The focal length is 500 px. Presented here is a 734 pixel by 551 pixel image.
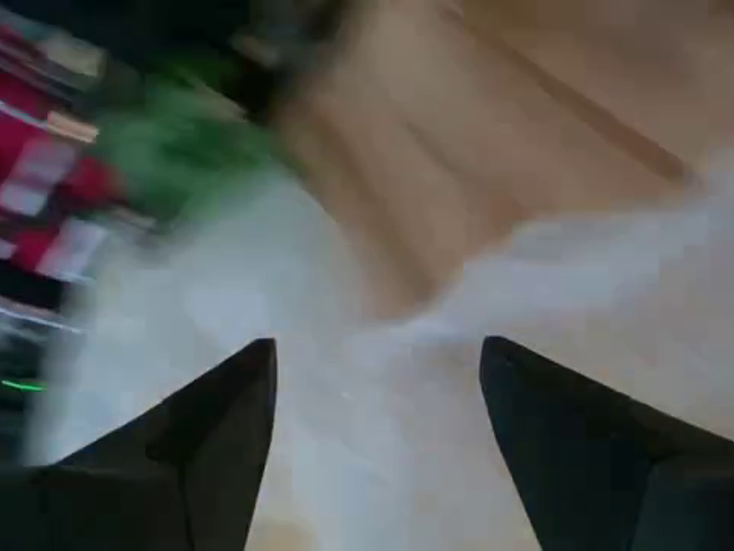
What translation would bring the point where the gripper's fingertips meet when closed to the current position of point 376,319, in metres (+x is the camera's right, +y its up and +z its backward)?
(0.002, -0.012, -0.251)

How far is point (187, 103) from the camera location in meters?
0.472

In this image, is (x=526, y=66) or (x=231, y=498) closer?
(x=231, y=498)

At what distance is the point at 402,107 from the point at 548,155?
0.554 ft

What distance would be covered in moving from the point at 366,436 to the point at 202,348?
10.79 inches

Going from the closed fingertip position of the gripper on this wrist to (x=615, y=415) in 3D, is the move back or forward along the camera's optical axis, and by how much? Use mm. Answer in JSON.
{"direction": "back", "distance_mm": 37}

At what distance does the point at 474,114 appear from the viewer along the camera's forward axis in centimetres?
37.3

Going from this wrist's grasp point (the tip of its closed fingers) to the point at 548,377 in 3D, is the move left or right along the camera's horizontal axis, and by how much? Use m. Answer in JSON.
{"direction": "right", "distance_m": 0.026}

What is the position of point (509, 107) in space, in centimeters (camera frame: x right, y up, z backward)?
(9.8, 11.6, -34.9)

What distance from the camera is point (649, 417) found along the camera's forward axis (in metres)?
0.073

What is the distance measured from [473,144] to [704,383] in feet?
0.703

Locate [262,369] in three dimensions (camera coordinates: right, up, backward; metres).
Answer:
(-0.018, -0.016, -0.085)

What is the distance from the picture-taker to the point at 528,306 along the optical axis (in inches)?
11.02

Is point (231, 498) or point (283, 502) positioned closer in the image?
point (231, 498)

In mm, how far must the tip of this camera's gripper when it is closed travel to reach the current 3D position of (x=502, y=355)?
25

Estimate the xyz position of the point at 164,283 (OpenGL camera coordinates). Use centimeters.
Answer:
(-28.3, -1.2, -67.5)

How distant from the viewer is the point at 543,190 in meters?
0.303

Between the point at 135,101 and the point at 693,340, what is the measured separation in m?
0.487

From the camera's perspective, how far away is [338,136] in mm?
500

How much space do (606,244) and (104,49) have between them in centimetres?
42.4

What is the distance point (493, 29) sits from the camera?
1.294ft

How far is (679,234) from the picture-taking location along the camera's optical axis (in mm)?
240

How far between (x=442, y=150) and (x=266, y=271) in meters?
0.218

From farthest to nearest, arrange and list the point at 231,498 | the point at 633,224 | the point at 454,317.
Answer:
the point at 454,317, the point at 633,224, the point at 231,498

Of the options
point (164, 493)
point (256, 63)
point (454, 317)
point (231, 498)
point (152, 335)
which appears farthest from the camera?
point (152, 335)

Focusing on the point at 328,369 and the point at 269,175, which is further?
the point at 269,175

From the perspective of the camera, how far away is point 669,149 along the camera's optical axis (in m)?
0.260
